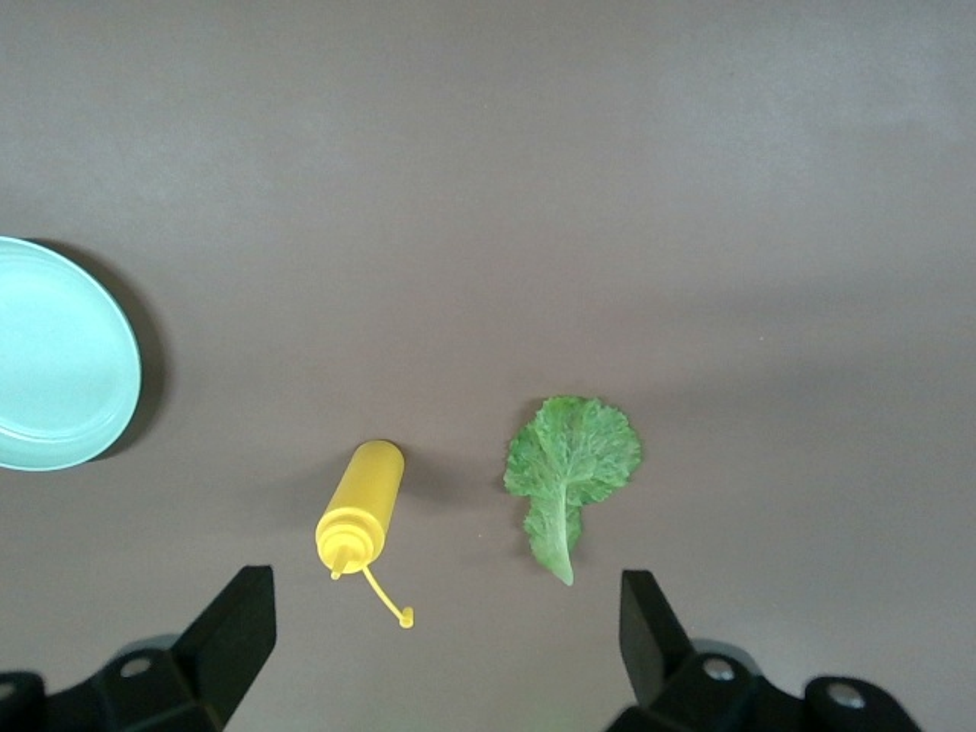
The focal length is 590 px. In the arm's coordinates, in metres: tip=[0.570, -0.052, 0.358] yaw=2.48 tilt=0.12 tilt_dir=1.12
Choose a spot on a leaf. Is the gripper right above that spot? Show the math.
Leaf: at (577, 453)
Spot straight below the gripper: (464, 342)
Gap right in the image: about 0.098 m
Gap up in the image: about -0.098 m
Image right, in the arm's axes = (cos(yaw), sin(yaw)) = (cos(2.48), sin(2.48)) = (-0.789, 0.614)
Image up, in the arm's axes = (-sin(yaw), cos(yaw)) = (-0.614, -0.789)
Move = gap right * image right + gap up * image up = 0.098 * (-0.789, 0.614) + (-0.098) * (-0.614, -0.789) = (-0.017, 0.137) m
New position = tip + move = (0.570, -0.052) + (-0.017, 0.137) = (0.553, 0.085) m
Length of the move = sqrt((-0.017)^2 + 0.137^2) = 0.138 m
Lined up (within 0.02 m)? 0.138 >= 0.02, so no
